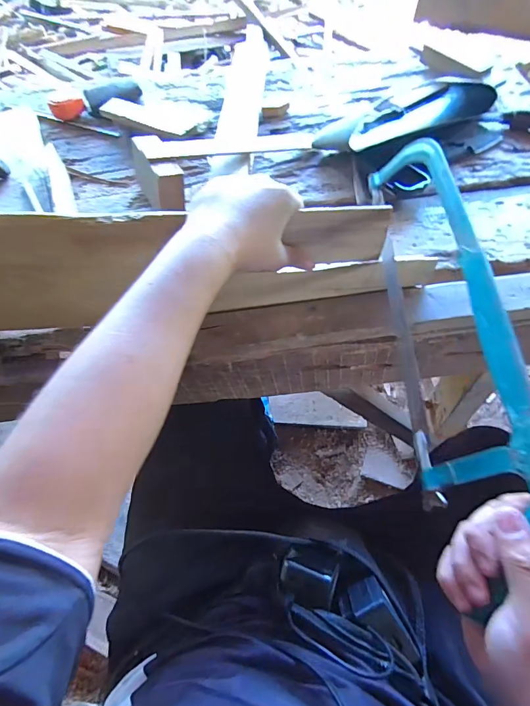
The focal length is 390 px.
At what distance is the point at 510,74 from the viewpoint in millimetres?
703

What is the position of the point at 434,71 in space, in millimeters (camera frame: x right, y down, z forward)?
(309, -513, 703)

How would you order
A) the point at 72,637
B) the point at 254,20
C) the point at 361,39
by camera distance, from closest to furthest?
the point at 72,637 < the point at 254,20 < the point at 361,39

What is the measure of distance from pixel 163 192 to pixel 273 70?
0.443 metres

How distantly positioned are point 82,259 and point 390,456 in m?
0.901

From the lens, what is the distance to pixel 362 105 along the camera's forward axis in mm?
669

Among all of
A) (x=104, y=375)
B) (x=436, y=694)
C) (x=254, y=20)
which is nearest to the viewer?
(x=104, y=375)

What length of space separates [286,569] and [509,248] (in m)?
0.465

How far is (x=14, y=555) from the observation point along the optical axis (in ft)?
0.621

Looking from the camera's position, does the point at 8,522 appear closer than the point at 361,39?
Yes

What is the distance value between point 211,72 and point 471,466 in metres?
0.840

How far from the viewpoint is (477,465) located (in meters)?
0.286

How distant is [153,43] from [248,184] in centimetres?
168.2

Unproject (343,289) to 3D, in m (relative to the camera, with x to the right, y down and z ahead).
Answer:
(0.093, -0.075, 0.459)

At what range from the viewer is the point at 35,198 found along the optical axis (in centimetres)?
56.7

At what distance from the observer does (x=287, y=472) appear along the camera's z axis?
3.486 feet

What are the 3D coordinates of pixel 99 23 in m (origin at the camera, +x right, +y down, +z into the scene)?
(-0.814, -1.621, 1.900)

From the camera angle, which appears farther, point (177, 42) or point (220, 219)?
point (177, 42)

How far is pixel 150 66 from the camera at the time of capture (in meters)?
1.541

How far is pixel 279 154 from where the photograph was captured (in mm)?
628

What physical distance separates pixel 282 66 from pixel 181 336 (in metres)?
0.735

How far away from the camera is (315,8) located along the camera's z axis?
5.870ft

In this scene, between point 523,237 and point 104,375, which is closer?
point 104,375
